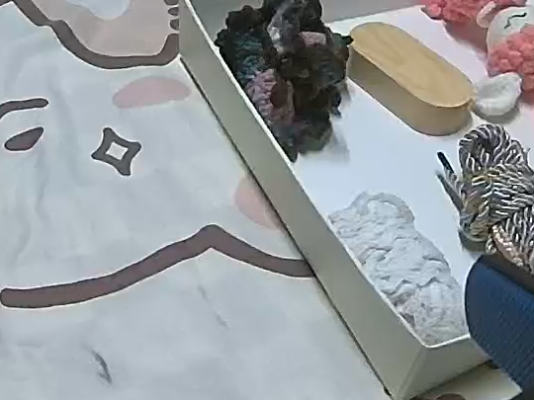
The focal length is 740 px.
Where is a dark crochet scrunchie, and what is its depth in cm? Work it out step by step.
Position in the image: (291, 59)
Opposite edges: (256, 6), (332, 120)
Size in pixels = √((332 - 256)² + (120 - 6)²) = 137 px
Actual size ≈ 8.0 cm
Depth = focal length · actual size / size in pixels = 740 · 8.0 / 137 = 43.2 cm
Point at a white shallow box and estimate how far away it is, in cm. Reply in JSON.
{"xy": [254, 99], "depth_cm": 40.2}
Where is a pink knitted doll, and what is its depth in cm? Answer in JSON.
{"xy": [510, 30], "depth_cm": 45.1}
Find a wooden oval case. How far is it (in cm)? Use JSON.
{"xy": [408, 77], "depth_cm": 43.9}
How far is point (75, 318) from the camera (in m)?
0.321
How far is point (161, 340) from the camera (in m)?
0.316
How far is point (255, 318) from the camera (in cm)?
33.0
